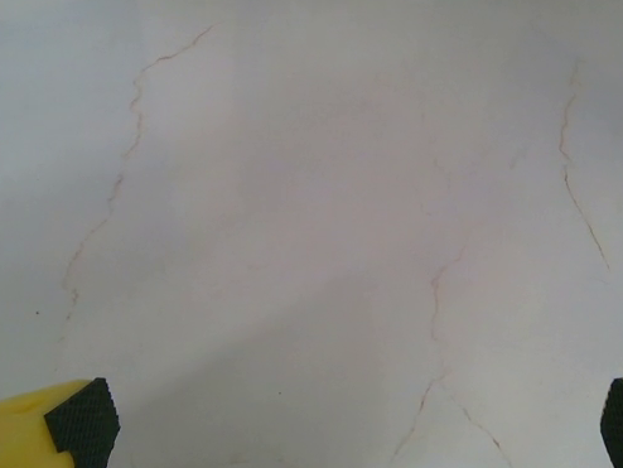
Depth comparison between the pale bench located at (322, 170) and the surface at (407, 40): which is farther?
The surface at (407, 40)
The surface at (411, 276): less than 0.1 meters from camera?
No
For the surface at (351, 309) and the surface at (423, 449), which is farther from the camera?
The surface at (351, 309)
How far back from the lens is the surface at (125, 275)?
0.227 meters
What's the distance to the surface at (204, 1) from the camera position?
0.342 meters
